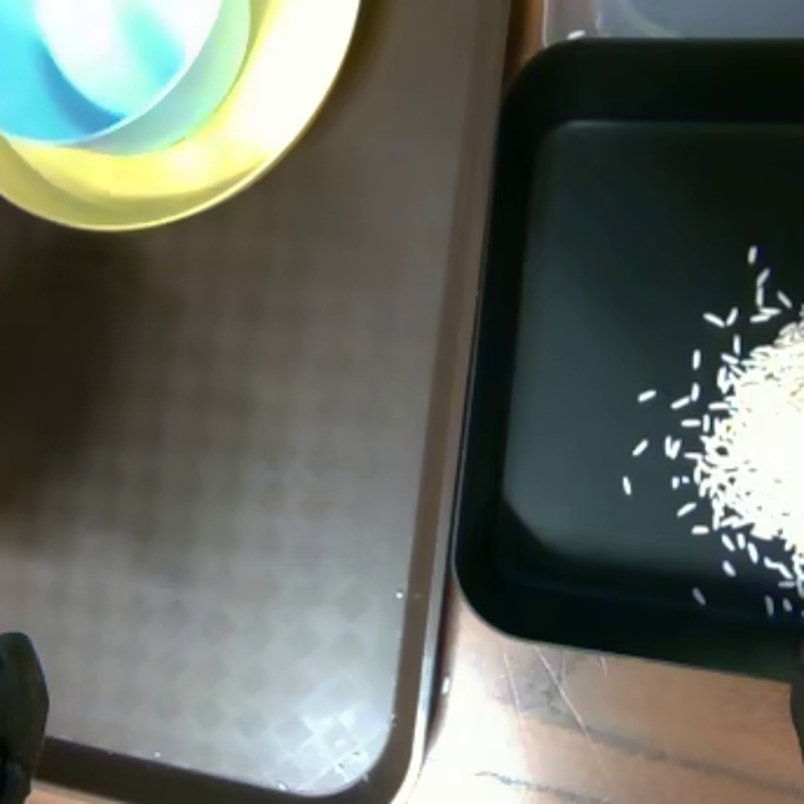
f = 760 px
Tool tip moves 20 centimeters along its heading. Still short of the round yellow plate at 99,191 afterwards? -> Yes.
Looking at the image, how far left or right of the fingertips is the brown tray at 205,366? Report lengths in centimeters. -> Left 7.9 centimeters.
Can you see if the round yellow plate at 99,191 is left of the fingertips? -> Yes.
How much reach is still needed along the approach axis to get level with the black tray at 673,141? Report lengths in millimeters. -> 209 millimeters.
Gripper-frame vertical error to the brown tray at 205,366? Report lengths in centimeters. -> Down 3.5 centimeters.
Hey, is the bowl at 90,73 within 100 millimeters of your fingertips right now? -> No.
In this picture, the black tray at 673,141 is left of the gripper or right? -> Right.
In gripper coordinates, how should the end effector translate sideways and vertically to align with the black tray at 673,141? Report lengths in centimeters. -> Right 9.3 centimeters, up 4.9 centimeters.
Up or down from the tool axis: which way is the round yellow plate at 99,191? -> Up.
